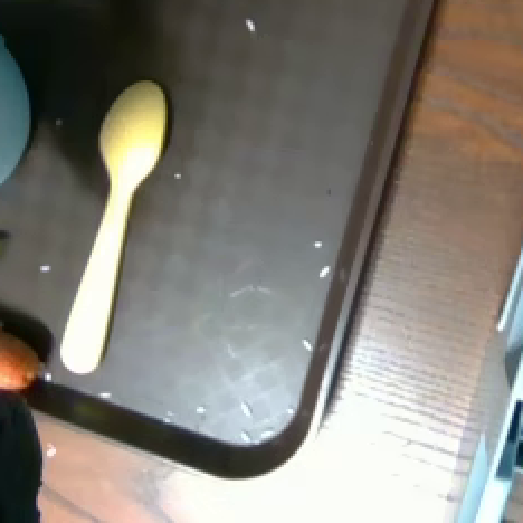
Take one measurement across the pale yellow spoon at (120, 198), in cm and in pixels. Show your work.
Actual size ≈ 15.8 cm
Edges: (89, 371), (142, 83)
Size in the image = √((142 - 89)² + (371 - 83)²) = 293 px
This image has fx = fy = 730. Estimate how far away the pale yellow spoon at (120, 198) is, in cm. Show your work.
Distance from the camera = focal length × actual size / size in the image = 730 × 15.8 / 293 = 39.4 cm
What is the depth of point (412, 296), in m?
0.361
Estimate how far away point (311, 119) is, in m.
0.360
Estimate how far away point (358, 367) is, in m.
0.369
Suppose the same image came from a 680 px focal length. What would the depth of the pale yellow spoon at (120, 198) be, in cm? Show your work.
Distance from the camera = focal length × actual size / size in the image = 680 × 15.8 / 293 = 36.7 cm
